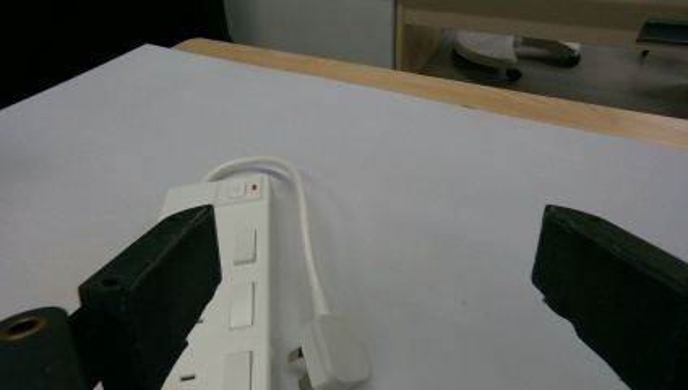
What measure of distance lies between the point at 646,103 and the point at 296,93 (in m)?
1.611

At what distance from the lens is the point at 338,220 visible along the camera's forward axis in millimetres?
286

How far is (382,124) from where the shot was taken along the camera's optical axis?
1.241 ft

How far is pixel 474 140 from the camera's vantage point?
347 millimetres

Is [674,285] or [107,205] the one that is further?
[107,205]

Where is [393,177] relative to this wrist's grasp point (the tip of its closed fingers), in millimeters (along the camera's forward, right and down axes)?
(205, 36, -21)

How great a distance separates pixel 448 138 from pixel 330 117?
0.430ft

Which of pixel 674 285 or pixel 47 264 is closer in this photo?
pixel 674 285

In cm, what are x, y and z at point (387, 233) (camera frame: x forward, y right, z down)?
(27.2, 3.4, 3.0)

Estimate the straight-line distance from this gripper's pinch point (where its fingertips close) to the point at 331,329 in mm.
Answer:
102

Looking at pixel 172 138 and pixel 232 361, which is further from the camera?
pixel 172 138

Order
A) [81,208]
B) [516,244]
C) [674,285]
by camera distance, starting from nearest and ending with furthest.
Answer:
[674,285] → [516,244] → [81,208]

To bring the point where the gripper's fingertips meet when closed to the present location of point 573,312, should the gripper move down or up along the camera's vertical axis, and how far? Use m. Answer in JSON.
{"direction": "down", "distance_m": 0.021}

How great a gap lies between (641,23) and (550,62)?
64.4 cm

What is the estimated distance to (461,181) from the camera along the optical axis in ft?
1.008

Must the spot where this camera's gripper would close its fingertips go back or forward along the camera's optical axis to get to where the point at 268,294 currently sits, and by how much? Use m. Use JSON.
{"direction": "forward", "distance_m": 0.102}

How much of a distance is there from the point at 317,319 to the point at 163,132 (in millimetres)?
318

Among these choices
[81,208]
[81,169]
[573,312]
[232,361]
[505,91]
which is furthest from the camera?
[505,91]

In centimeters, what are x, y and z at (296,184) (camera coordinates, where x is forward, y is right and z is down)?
(29.8, -4.0, -0.9)

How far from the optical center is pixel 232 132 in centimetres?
38.9

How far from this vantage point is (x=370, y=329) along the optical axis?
0.718 feet

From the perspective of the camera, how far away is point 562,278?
0.084 metres

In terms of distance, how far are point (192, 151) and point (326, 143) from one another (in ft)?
0.464

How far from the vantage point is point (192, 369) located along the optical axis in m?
0.184

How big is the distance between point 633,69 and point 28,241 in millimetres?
2152

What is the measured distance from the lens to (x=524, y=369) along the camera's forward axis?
19.5 centimetres

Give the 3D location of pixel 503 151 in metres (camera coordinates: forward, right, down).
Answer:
(0.332, 0.151, -0.040)
